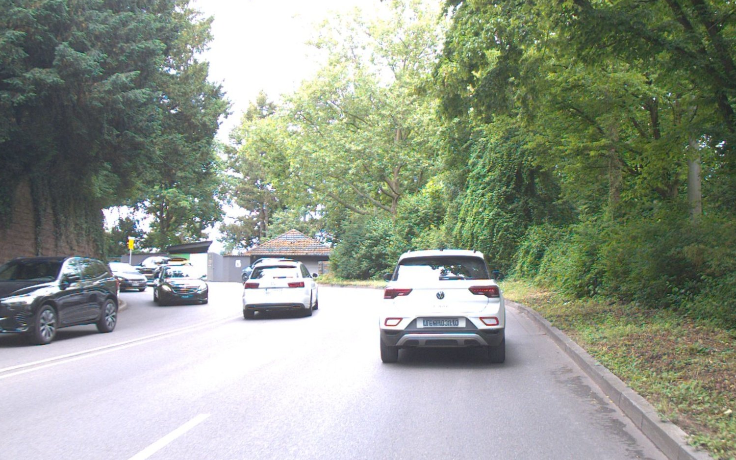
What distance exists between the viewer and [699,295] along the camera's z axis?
44.3ft

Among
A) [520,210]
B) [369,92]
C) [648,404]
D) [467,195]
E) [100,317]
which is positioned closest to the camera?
[648,404]

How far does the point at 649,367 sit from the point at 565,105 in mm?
14397

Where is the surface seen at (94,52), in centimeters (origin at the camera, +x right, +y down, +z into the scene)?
(-594, -368, 1719)

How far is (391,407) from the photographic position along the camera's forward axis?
26.1 ft

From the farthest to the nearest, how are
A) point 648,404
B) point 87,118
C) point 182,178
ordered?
point 182,178 → point 87,118 → point 648,404

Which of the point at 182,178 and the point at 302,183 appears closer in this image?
the point at 182,178

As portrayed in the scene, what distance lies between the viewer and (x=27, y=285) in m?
15.2

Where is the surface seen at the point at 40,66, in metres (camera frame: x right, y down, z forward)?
(-7.93, -3.78, 19.09)

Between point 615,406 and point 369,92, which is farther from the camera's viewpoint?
point 369,92

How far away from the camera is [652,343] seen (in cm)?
1117

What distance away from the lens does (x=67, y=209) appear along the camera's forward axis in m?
23.9

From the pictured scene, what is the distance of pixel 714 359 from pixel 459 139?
941 inches

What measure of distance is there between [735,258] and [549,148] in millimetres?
14482

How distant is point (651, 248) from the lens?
15007mm

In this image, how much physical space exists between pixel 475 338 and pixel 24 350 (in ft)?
27.1

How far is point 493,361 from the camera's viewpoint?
10.8 m

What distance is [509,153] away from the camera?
2977 centimetres

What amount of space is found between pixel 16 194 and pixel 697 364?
1775 centimetres

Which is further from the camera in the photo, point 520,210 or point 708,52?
point 520,210

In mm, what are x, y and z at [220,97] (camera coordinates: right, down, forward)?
(-5674, -4855, 30398)

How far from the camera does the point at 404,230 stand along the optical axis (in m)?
39.5

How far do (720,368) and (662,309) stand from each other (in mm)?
6802
